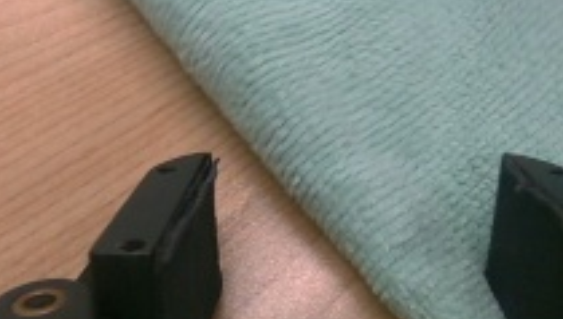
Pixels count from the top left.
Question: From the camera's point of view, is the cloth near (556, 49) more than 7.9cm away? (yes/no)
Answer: Yes.

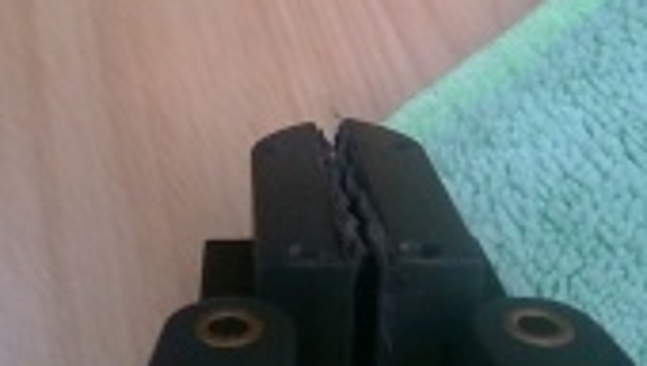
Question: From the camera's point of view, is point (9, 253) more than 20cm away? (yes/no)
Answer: No.

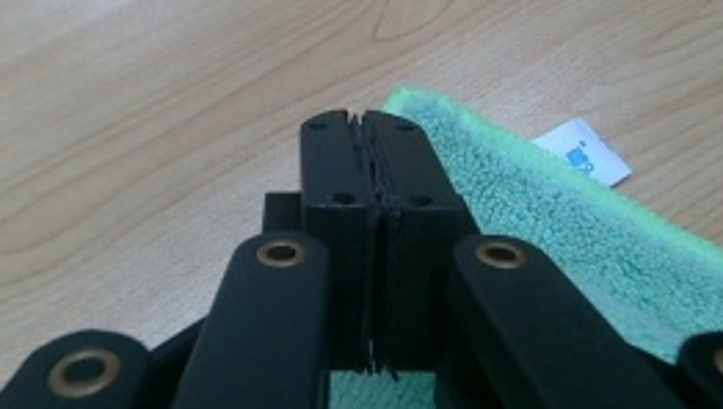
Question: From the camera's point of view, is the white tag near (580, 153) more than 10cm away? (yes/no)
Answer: Yes.

